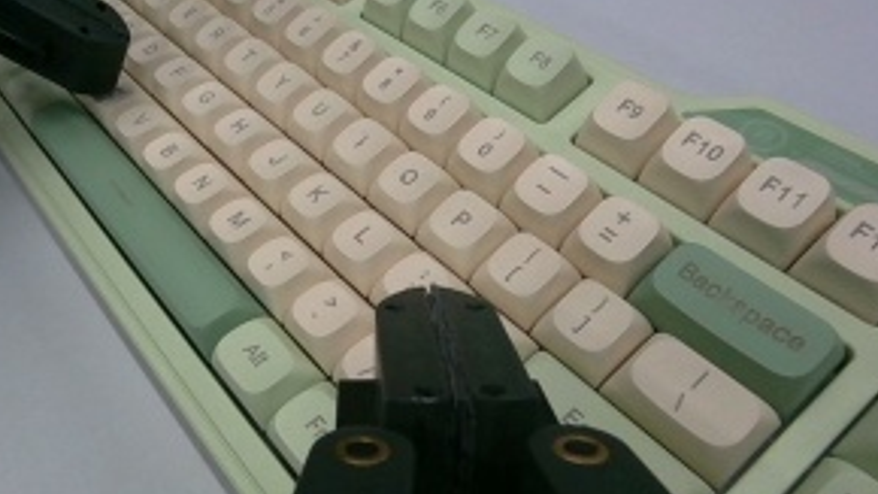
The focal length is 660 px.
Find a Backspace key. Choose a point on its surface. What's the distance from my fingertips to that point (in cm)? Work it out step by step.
Where the fingertips would meet: pixel (422, 350), depth: about 11.2 cm
Backspace key: pixel (740, 325), depth: about 12.3 cm
Ahead = object depth - fingertip depth = 12.3 - 11.2 = 1.1 cm
Right of the fingertips: about 6.1 cm
Down from the fingertips: about -0.4 cm
Straight-line distance = sqrt(ahead^2 + right^2 + down^2) = sqrt(1.1^2 + 6.1^2 + (-0.4)^2) = 6.2 cm
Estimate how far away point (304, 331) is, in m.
0.15
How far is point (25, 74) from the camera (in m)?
0.23
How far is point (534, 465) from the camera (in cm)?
6.8
